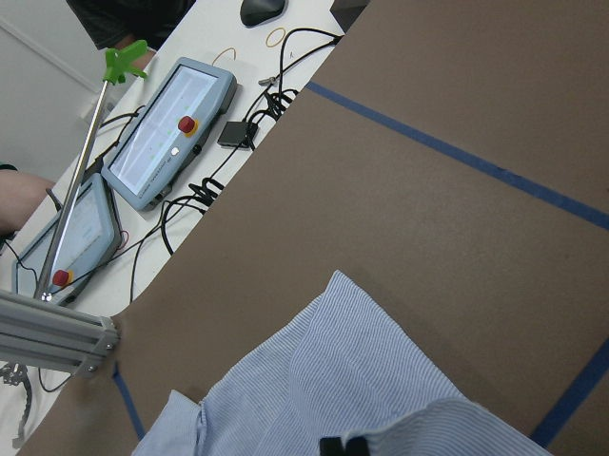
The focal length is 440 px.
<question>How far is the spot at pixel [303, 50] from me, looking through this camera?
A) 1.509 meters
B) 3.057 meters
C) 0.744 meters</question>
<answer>C) 0.744 meters</answer>
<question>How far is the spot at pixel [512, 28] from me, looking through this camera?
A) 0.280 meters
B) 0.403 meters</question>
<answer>B) 0.403 meters</answer>
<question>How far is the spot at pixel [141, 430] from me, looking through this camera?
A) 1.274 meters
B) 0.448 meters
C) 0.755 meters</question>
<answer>B) 0.448 meters</answer>
